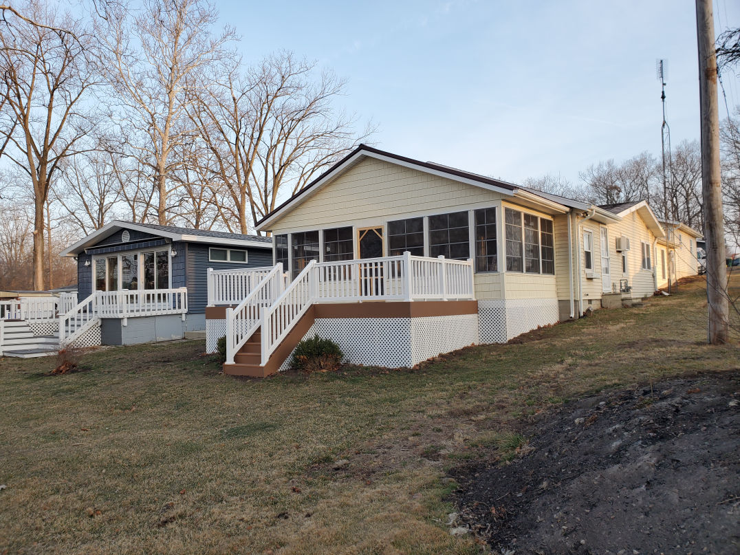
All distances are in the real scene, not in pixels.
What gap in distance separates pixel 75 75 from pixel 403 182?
17.9 m

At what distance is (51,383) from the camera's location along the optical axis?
9586 millimetres

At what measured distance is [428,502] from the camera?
3717 millimetres

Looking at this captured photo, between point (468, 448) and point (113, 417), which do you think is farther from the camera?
point (113, 417)

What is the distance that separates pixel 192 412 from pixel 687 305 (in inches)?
581

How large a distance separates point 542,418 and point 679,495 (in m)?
2.55

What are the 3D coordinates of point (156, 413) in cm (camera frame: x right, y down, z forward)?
(-295, 188, 699)

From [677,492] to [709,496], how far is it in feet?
0.55

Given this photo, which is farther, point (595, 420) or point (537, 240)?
point (537, 240)

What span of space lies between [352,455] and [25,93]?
89.6 feet

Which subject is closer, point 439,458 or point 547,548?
point 547,548

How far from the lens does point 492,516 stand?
3.37 meters

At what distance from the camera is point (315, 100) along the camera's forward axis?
3181cm

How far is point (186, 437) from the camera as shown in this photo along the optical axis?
574 cm

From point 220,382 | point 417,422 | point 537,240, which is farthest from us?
point 537,240

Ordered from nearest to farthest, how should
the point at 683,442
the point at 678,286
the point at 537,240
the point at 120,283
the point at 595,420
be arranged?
the point at 683,442 → the point at 595,420 → the point at 537,240 → the point at 120,283 → the point at 678,286

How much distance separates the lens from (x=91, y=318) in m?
15.7

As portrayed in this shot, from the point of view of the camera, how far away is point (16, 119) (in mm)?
24766

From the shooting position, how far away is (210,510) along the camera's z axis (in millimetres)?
3775

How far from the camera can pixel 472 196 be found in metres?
11.7

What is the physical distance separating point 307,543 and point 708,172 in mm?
8156

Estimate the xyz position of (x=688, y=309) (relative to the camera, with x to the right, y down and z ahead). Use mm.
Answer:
(8807, 895, 14000)

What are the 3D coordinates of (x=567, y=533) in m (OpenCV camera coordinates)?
(1.12, 1.45, 2.88)
